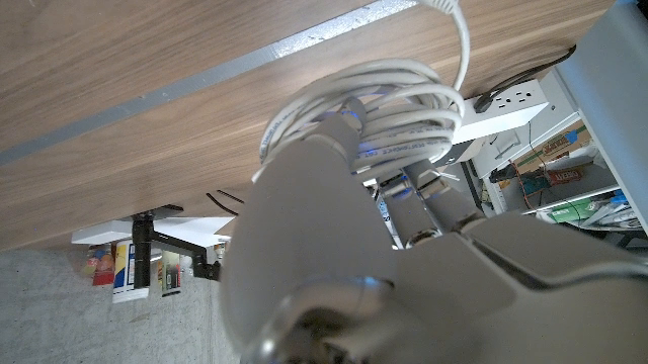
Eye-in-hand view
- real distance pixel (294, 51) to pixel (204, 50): 8.9 centimeters
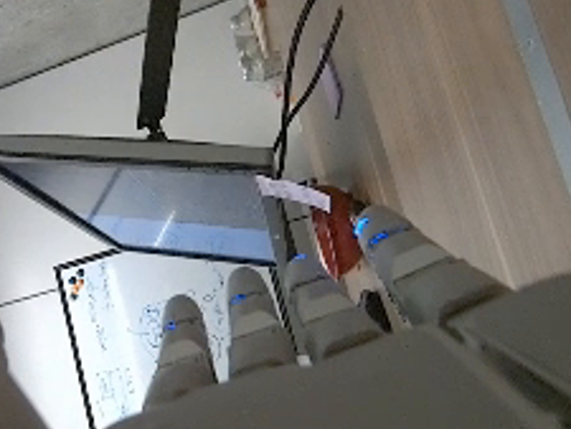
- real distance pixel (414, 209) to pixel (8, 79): 218.4 centimeters
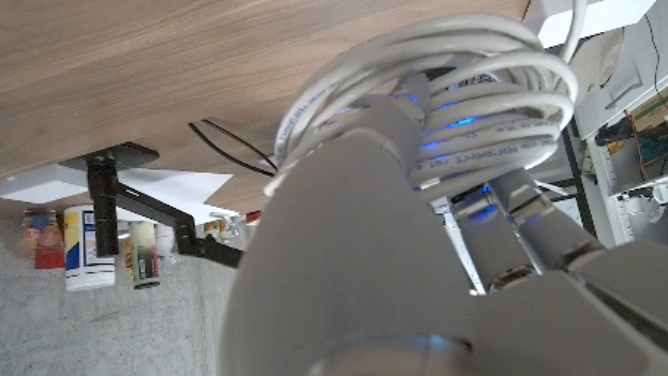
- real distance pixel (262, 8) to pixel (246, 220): 120.6 centimeters
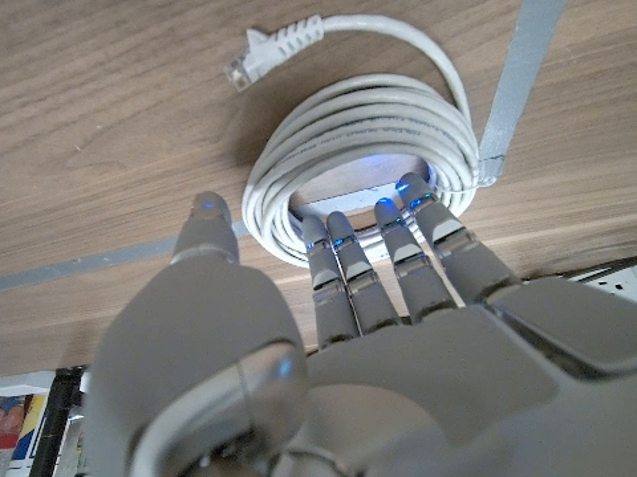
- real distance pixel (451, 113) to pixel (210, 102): 12.1 centimeters
